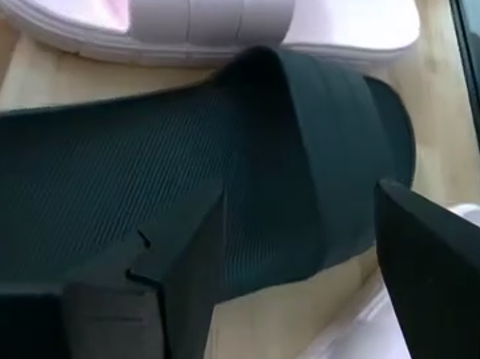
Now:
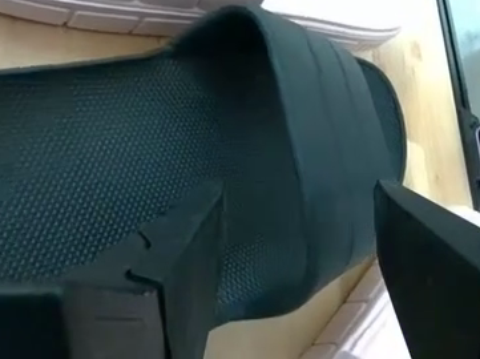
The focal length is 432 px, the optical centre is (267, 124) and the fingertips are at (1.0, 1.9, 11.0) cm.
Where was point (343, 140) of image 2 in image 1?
[350, 145]
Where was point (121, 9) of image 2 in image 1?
[177, 51]
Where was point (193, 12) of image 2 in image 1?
[231, 49]
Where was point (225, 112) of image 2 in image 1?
[256, 128]
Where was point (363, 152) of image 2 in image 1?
[369, 157]
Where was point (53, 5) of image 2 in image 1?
[127, 51]
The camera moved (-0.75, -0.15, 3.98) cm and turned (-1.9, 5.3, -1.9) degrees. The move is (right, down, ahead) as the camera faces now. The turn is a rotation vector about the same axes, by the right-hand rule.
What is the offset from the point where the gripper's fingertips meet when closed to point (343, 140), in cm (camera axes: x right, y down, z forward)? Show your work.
In image 1: (350, 145)
Lens distortion: small
With the camera's turn undone = (350, 145) rotated by (1.9, -5.3, 1.9) degrees = (309, 133)
Disparity in x = 309 - 343 = -34 px
Pixels from centre = 309 - 267 = 42 px
Depth = (focal length * move right - pixels from centre * move ahead) / disparity = (432 * (-0.75) - 42 * 3.98) / (-34) = (-324 - 167.16) / (-34) = -491.16 / (-34) = 14.4 cm
Right of the camera = (x - centre x) * depth / focal length = (343 - 267) * 14.4 / 432 = 2.5 cm
Down from the camera = (y - centre y) * depth / focal length = (140 - 124) * 14.4 / 432 = 0.5 cm
From the fingertips = (right, down, depth) - fingertips = (2.5, 0.5, 14.4) - (1.0, 1.9, 11.0) = (1.5, -1.4, 3.4) cm
Between the fingers? no
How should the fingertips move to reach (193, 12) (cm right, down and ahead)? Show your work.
In image 1: (231, 49)
Lens distortion: small
With the camera's turn undone = (231, 49) rotated by (1.9, -5.3, 1.9) degrees = (193, 31)
Disparity in y = 31 - 12 = 19 px
Pixels from centre = 31 - 124 = -93 px
Depth = (focal length * move down - pixels from centre * move ahead) / disparity = (432 * (-0.15) - (-93) * 3.98) / 19 = (-64.8 - (-370.14)) / 19 = 305.34 / 19 = 16.1 cm
Right of the camera = (x - centre x) * depth / focal length = (193 - 267) * 16.1 / 432 = -2.8 cm
Down from the camera = (y - centre y) * depth / focal length = (12 - 124) * 16.1 / 432 = -4.2 cm
From the fingertips = (right, down, depth) - fingertips = (-2.8, -4.2, 16.1) - (1.0, 1.9, 11.0) = (-3.8, -6.1, 5.1) cm
Between the fingers? no
